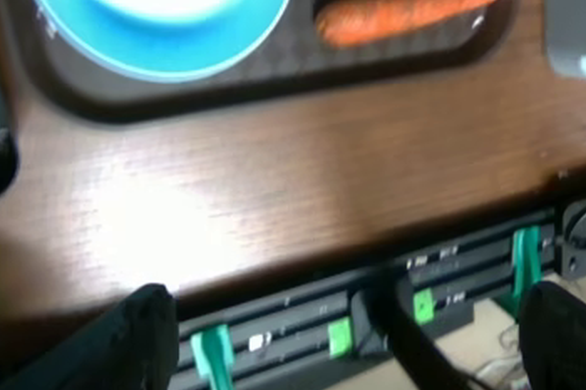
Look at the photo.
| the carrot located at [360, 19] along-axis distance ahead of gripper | 23 cm |
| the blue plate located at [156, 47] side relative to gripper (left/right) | left |
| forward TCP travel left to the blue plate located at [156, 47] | 19 cm |
